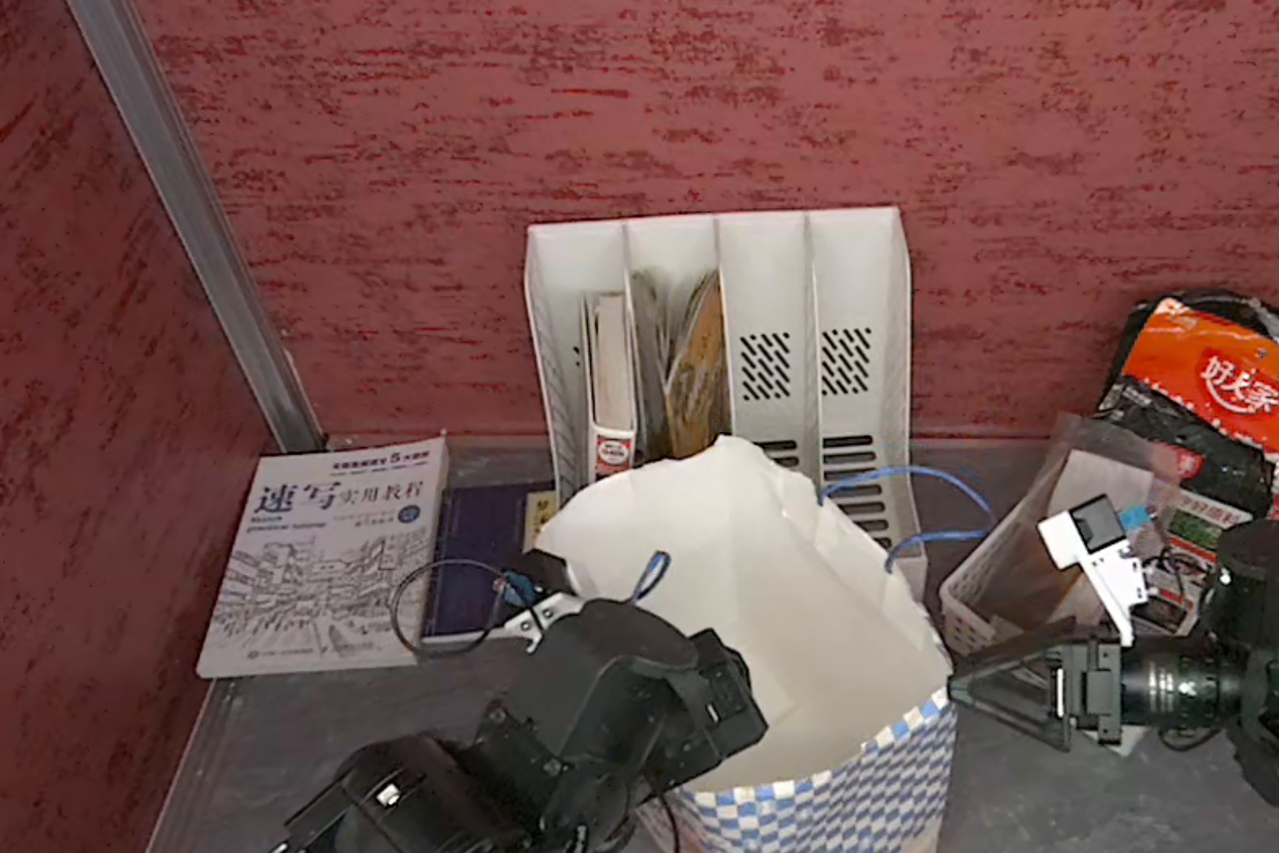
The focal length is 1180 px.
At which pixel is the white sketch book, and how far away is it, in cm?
(332, 556), 111.7 cm
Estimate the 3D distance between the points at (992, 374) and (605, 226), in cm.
41.4
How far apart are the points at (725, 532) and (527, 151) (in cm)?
37.1
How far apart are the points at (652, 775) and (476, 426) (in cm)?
75.5
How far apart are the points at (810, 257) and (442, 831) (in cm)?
72.3
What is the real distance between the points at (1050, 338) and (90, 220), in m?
0.838
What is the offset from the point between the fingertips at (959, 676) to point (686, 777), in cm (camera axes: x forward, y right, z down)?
-13.0, -16.0, 4.0
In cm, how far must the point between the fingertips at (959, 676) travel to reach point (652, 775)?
23.5
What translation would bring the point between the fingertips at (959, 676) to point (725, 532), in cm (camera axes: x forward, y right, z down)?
20.9, -16.6, -9.6
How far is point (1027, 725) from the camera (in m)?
0.685
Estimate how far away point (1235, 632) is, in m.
0.673
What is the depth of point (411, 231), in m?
1.073
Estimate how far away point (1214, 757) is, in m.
1.003
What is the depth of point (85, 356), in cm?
90.6
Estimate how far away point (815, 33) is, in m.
0.924
